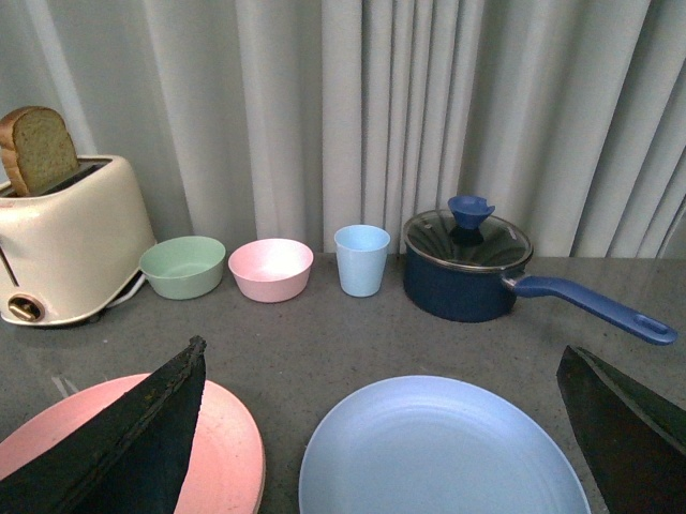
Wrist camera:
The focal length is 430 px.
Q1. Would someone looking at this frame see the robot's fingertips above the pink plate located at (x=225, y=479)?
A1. yes

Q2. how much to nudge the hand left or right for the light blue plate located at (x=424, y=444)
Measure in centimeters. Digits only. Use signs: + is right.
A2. 6.7

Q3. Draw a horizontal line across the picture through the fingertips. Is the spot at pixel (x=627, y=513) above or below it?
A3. below

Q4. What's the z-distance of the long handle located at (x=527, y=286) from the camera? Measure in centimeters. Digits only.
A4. 49.8

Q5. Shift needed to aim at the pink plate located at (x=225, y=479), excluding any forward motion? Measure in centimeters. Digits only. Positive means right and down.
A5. -10.6, 26.3

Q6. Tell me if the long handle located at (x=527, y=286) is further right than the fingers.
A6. yes

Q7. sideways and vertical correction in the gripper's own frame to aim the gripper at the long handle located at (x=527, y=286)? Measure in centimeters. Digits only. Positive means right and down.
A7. 20.7, 20.4

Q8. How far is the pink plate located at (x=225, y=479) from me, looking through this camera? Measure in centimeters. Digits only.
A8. 35.2

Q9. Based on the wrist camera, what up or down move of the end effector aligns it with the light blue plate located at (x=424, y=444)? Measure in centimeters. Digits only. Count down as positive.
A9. 27.3

